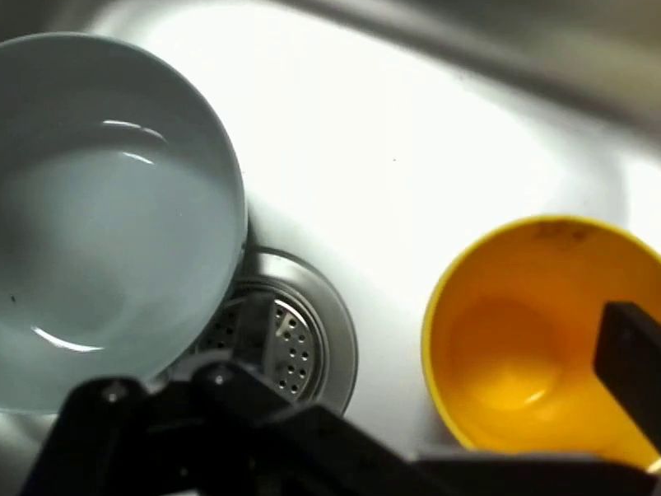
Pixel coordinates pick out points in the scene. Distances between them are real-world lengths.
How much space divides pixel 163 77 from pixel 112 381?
222mm

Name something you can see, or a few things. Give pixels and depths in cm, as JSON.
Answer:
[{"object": "pale bowl", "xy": [52, 213], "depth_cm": 34.6}, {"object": "drain strainer", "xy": [299, 356], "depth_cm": 33.0}]

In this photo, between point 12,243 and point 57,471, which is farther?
point 12,243

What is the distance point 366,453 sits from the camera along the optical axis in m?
0.09

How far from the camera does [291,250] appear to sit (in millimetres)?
342

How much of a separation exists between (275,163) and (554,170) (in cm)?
15.6

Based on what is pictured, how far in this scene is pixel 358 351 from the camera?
329mm

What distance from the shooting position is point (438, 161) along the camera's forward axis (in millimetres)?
345

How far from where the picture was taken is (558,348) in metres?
0.32

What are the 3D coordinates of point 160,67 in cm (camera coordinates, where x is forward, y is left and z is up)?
(29.2, 8.2, 8.7)

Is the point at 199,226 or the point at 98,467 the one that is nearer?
the point at 98,467

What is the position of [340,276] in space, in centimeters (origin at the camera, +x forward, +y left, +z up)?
(33.7, -0.5, -1.6)

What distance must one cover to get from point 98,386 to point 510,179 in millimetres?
281

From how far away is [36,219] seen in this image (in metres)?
0.34

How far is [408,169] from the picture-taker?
1.134 ft

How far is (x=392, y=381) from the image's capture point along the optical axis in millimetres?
324

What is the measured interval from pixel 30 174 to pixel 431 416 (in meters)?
0.27

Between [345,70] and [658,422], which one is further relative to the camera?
[345,70]
